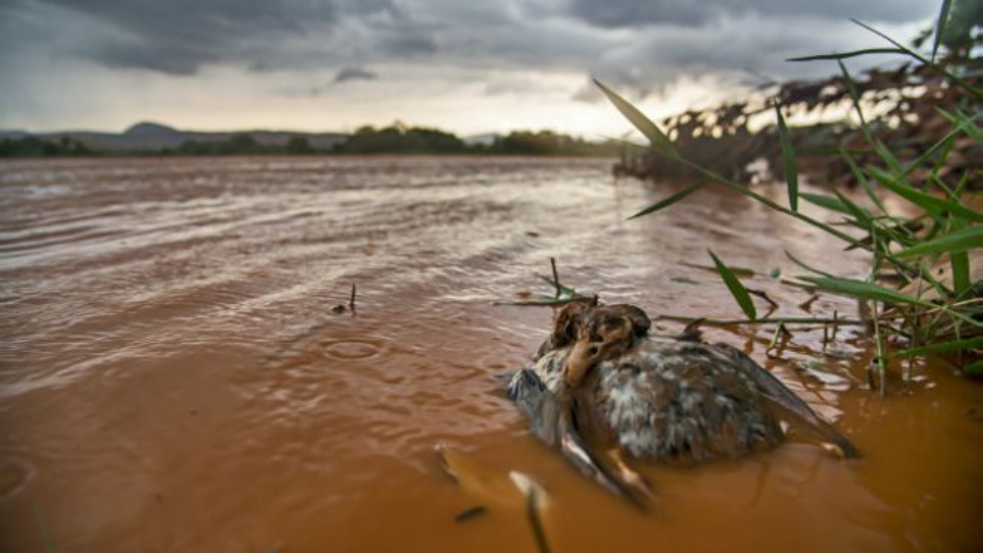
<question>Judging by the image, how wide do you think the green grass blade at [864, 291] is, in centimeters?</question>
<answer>1.2 cm.</answer>
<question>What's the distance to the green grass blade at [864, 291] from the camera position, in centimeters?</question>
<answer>45.9 cm.</answer>
